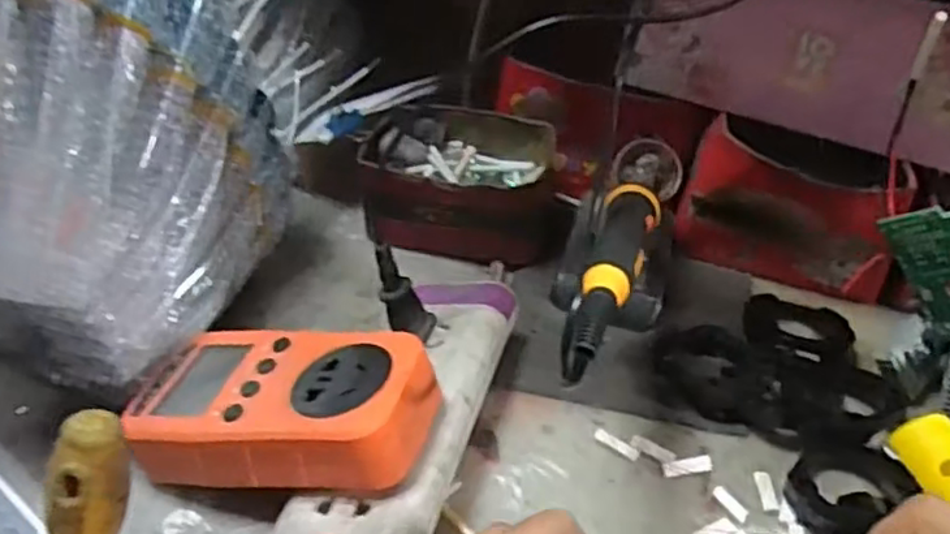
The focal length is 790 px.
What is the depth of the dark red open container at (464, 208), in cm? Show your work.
Endpoints: (359, 185), (554, 185)
True span ≈ 12.2 cm
Span in pixels = 554 - 359 = 195 px
Distance = focal length × true span / span in pixels = 790 × 12.2 / 195 = 49.4 cm
